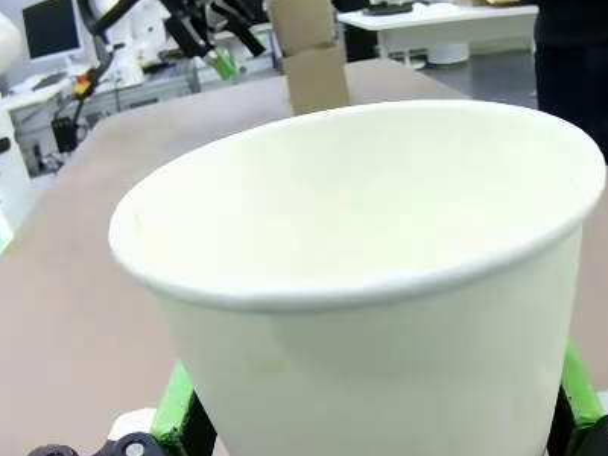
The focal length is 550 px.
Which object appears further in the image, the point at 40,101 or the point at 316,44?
the point at 40,101

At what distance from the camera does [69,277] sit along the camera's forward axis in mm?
453

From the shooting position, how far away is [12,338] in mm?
377

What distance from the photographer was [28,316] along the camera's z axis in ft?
1.319

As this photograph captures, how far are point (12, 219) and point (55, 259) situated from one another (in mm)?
469

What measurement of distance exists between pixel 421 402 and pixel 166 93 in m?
2.369

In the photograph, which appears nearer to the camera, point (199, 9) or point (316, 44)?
point (199, 9)

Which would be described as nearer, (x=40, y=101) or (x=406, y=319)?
(x=406, y=319)

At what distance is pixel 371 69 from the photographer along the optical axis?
102.1cm

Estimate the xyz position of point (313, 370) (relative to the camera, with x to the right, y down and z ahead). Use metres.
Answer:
(0.001, 0.019, 0.074)

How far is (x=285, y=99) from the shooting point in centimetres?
91.0

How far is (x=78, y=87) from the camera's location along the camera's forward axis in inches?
90.27

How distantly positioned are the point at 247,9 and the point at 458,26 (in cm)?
117.4

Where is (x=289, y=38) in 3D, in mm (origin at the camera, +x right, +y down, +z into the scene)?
(-25, -284, 801)

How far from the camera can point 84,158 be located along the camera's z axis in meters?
0.800

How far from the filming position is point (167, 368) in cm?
31.8

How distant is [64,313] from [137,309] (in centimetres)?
6.5
